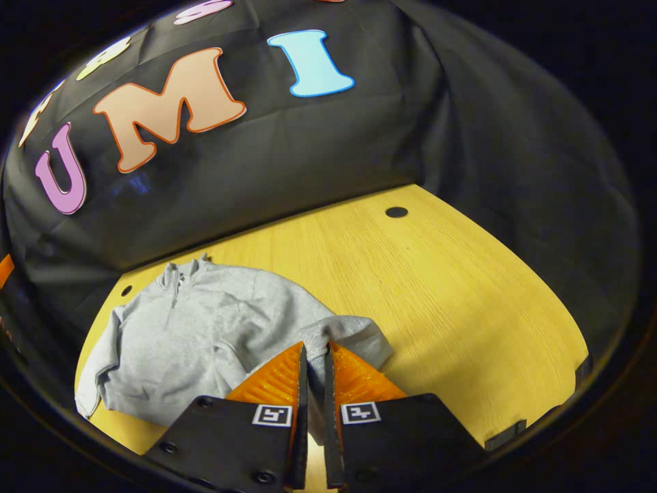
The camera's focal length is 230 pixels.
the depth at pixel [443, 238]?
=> It's 412 millimeters away.
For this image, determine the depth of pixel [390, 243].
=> Roughly 436 millimeters.
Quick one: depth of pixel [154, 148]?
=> It's roughly 371 millimeters from the lens.
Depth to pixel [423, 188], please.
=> It's about 645 millimeters away.
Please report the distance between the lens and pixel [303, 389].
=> It's 79 millimeters away.
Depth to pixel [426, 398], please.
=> Maybe 60 millimeters.
